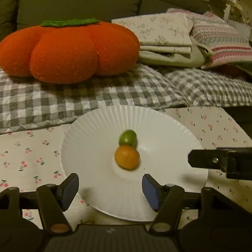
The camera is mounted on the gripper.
I need the actual distance from point (115,89) to point (84,86), not the on-screen one. I need it in inches.
2.6
Distance from camera: which is greater, point (40,131) or point (174,107)?
point (174,107)
How far would I have to move to get from point (40,131) to point (56,72) in a straight line? I need it in inches.
4.3
Where along the depth axis is point (21,62), counting from the camera? I need it in inches.
10.4
Can you tell if point (85,204) is more than 4in away from the camera?
Yes
Please compute the straight-line distance between point (21,62) and point (174,107). I need it in inches.
13.3
